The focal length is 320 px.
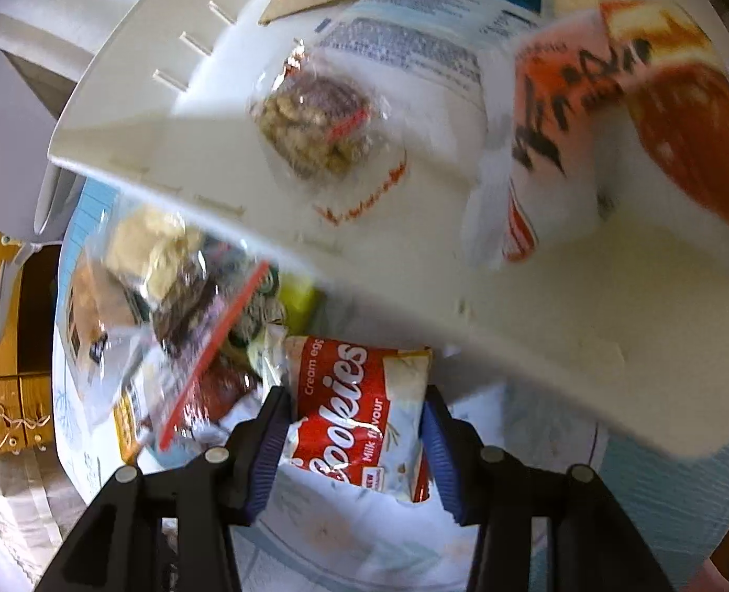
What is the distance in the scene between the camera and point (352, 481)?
9.9 cm

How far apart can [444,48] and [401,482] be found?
6.64 inches

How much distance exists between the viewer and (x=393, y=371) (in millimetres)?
100

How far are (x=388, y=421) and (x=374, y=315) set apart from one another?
48 millimetres

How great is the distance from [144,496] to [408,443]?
8.2cm

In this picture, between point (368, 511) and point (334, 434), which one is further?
point (368, 511)

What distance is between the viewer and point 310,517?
13.7 centimetres

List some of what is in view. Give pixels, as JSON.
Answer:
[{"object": "similar nut cake packet", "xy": [316, 122]}, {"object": "orange-red packet", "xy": [630, 122]}, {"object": "white tray", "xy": [536, 285]}]

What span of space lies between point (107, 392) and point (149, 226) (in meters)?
0.102

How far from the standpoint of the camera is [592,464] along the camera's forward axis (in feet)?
0.333

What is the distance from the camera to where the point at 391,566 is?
123mm

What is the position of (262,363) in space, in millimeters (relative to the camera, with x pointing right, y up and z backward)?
(-38, -25, -113)

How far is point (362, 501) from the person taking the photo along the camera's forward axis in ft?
0.427

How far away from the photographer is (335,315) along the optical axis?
0.139m

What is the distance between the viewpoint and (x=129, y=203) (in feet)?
0.484

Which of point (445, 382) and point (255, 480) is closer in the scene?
point (255, 480)

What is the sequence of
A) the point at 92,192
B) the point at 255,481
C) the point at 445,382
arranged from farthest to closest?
1. the point at 92,192
2. the point at 445,382
3. the point at 255,481

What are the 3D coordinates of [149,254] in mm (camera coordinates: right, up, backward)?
(-115, 24, -144)
